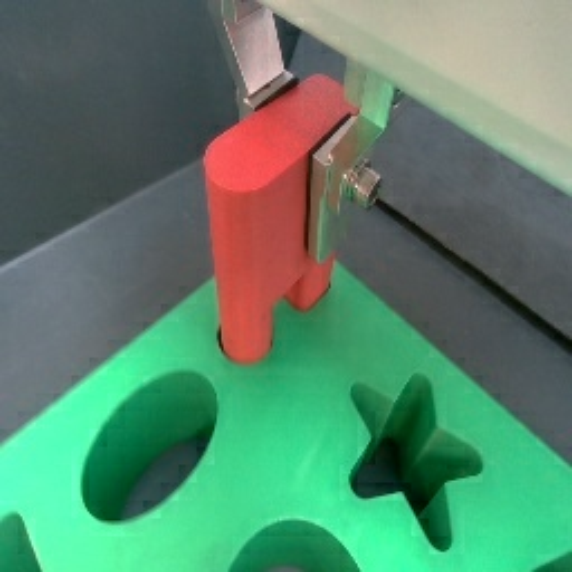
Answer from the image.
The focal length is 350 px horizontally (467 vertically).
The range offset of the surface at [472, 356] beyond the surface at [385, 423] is 71 mm.
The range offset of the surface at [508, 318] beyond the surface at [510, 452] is 110 mm.
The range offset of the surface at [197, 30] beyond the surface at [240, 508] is 176 mm.
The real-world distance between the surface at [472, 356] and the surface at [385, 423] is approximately 108 mm.
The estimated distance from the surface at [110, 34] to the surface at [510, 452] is 318 mm.
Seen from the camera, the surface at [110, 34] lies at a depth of 260 mm.
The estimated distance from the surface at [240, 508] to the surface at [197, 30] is 294 mm.
